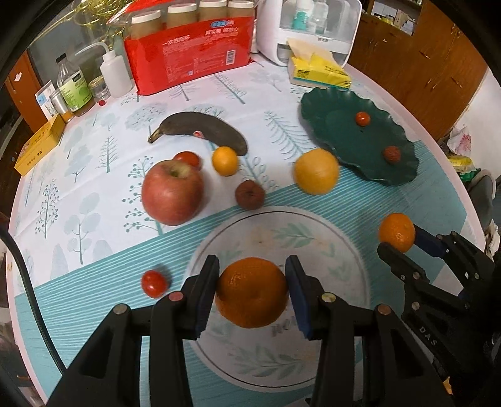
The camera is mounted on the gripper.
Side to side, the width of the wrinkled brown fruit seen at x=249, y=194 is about 3.0 cm.
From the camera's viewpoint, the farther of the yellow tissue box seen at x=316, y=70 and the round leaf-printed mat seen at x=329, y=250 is the yellow tissue box.
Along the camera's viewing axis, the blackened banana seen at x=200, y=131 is 23.7 cm out.
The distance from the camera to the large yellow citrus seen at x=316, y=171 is 18.9 cm.
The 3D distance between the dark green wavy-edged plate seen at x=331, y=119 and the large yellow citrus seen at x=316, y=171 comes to 17.2 cm.
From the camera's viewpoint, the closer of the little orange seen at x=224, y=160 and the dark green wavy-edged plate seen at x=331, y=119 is the little orange.
